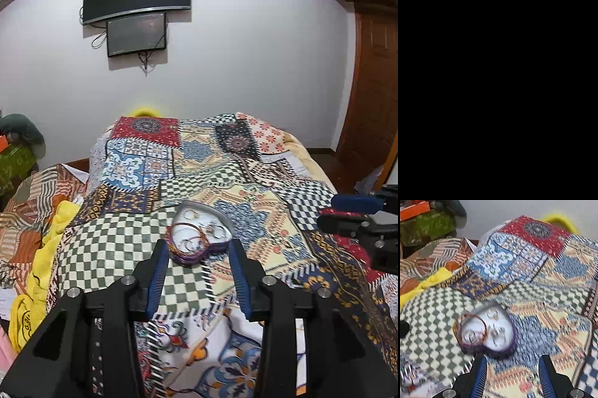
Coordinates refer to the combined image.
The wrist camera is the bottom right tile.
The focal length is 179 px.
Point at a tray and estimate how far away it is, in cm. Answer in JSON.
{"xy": [505, 353], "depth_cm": 28.8}
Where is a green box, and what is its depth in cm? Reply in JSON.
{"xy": [424, 227], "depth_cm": 129.4}
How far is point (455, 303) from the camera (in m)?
0.368
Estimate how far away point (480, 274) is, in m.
0.512
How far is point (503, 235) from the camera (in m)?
0.582
